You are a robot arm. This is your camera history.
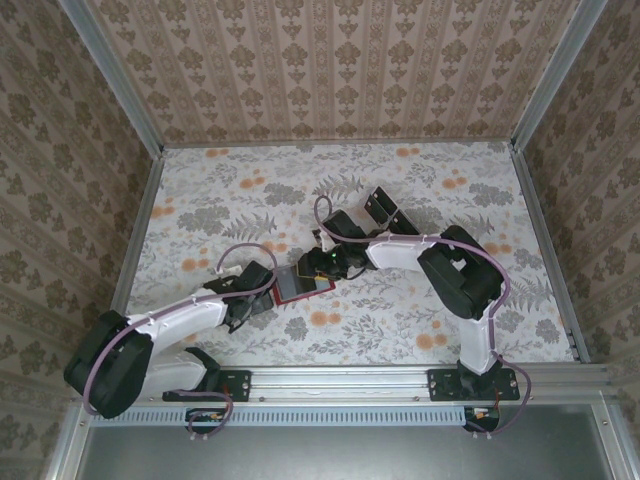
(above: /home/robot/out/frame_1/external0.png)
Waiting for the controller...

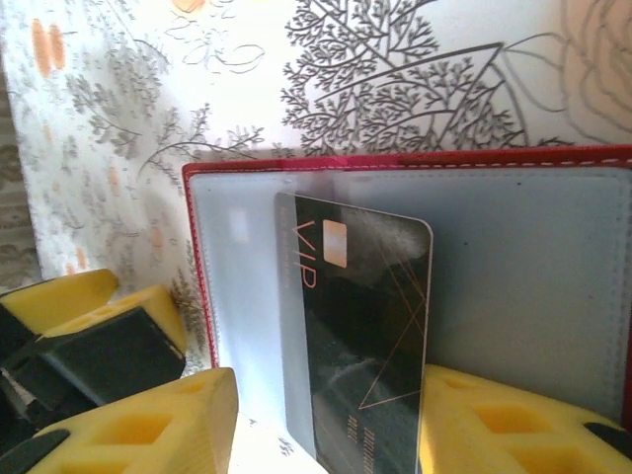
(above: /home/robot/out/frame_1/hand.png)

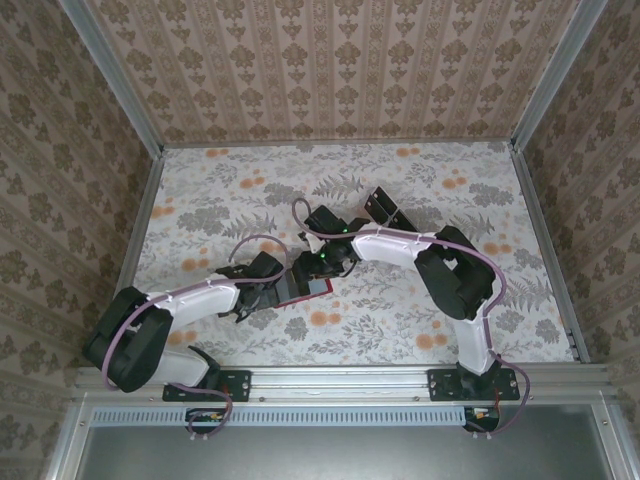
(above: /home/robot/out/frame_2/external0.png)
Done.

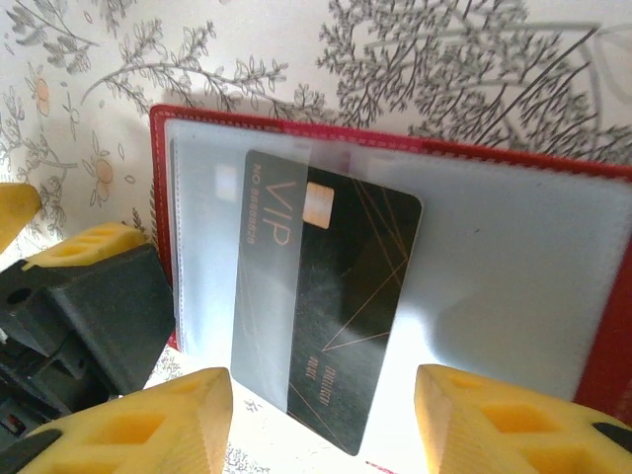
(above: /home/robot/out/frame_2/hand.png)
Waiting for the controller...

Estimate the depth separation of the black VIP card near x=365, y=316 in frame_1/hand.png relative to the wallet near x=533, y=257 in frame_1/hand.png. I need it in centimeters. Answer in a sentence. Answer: Seen from the camera, the black VIP card near x=365, y=316 in frame_1/hand.png lies further off than the wallet near x=533, y=257 in frame_1/hand.png by about 2.3 centimetres.
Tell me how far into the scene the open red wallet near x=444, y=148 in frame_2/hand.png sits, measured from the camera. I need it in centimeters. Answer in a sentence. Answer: From where the picture was taken, the open red wallet near x=444, y=148 in frame_2/hand.png is about 9.3 centimetres away.
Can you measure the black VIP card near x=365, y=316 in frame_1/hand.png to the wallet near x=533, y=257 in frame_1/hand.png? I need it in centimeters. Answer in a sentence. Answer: The real-world distance between the black VIP card near x=365, y=316 in frame_1/hand.png and the wallet near x=533, y=257 in frame_1/hand.png is approximately 4.0 centimetres.
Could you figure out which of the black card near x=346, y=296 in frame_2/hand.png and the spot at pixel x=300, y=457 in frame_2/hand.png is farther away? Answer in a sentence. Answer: Ranking the black card near x=346, y=296 in frame_2/hand.png and the spot at pixel x=300, y=457 in frame_2/hand.png by depth, the farther comes out as the spot at pixel x=300, y=457 in frame_2/hand.png.
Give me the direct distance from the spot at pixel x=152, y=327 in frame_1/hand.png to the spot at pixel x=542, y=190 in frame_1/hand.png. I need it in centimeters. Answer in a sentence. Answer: In the real scene, the spot at pixel x=152, y=327 in frame_1/hand.png and the spot at pixel x=542, y=190 in frame_1/hand.png are separated by 15.7 centimetres, point to point.
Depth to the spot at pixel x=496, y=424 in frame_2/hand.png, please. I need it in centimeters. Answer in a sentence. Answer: The spot at pixel x=496, y=424 in frame_2/hand.png sits 7.2 centimetres from the camera.
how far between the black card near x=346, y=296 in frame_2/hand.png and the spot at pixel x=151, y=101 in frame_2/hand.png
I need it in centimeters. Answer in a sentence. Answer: Taking depth into account, the black card near x=346, y=296 in frame_2/hand.png and the spot at pixel x=151, y=101 in frame_2/hand.png are 10.7 centimetres apart.
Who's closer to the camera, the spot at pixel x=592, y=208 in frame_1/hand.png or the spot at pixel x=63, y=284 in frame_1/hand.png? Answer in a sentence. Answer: Of the spot at pixel x=63, y=284 in frame_1/hand.png and the spot at pixel x=592, y=208 in frame_1/hand.png, the one nearer the lens is the spot at pixel x=592, y=208 in frame_1/hand.png.
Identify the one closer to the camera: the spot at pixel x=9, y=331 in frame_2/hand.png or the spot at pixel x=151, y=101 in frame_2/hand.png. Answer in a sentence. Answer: Depth-wise, of the spot at pixel x=9, y=331 in frame_2/hand.png and the spot at pixel x=151, y=101 in frame_2/hand.png, the nearer is the spot at pixel x=9, y=331 in frame_2/hand.png.
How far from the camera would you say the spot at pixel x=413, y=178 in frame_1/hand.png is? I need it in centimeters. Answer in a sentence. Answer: The distance between the lens and the spot at pixel x=413, y=178 in frame_1/hand.png is 8.7 centimetres.
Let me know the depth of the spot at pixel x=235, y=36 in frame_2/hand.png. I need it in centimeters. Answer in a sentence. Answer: The camera is separated from the spot at pixel x=235, y=36 in frame_2/hand.png by 12.1 centimetres.
